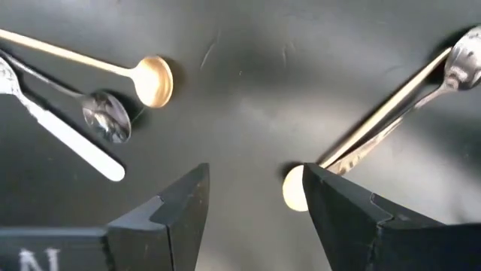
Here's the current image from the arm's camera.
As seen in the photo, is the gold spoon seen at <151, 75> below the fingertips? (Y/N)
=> N.
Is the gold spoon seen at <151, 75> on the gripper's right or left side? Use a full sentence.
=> In the photo, the gold spoon seen at <151, 75> is found to the left of the gripper.
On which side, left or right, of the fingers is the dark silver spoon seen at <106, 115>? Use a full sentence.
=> The dark silver spoon seen at <106, 115> lies to the gripper's left.
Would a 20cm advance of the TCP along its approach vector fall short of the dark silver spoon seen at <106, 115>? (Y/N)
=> N
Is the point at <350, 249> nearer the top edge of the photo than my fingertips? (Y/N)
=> N.
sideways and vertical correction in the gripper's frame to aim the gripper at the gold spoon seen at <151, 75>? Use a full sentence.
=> The alignment correction needed for the gold spoon seen at <151, 75> in the gripper frame is 7.9cm left and 3.1cm up.
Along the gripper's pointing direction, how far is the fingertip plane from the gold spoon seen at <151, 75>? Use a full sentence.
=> The gold spoon seen at <151, 75> lies ahead of the gripper tips, along the gripper axis, by 9.9cm.
